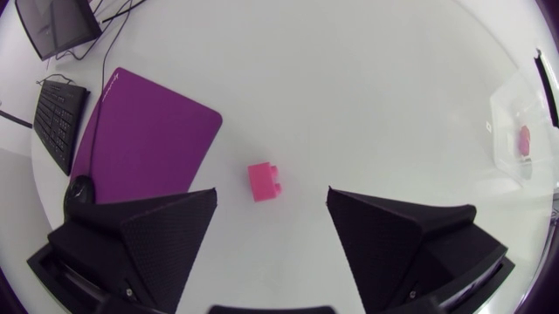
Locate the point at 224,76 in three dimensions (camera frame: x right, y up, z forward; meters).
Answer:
(-0.056, 0.080, 0.226)

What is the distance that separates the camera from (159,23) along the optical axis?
0.270 metres

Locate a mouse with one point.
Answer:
[79,188]

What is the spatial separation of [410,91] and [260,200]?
0.223 m

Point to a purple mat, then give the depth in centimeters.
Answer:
(143, 139), 21.8 centimeters

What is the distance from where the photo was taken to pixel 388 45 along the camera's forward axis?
0.218m

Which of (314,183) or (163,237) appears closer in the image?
(163,237)

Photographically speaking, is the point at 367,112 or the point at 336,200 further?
the point at 367,112

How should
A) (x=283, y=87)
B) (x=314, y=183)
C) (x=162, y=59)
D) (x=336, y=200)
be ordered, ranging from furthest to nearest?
(x=162, y=59)
(x=283, y=87)
(x=314, y=183)
(x=336, y=200)

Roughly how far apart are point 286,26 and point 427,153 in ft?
0.799

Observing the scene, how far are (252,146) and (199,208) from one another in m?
0.121

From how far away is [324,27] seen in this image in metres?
0.231

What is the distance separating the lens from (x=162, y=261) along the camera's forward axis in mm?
53

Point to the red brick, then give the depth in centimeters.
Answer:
[263, 181], 16.5 centimeters

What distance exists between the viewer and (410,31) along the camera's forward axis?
22.1cm

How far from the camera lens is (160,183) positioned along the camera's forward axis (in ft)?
0.666

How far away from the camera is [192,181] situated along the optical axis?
20.2cm

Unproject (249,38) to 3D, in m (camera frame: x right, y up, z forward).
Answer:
(-0.029, 0.137, 0.236)

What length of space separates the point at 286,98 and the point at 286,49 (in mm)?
70

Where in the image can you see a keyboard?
[57,122]

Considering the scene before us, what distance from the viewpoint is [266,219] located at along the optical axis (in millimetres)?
187
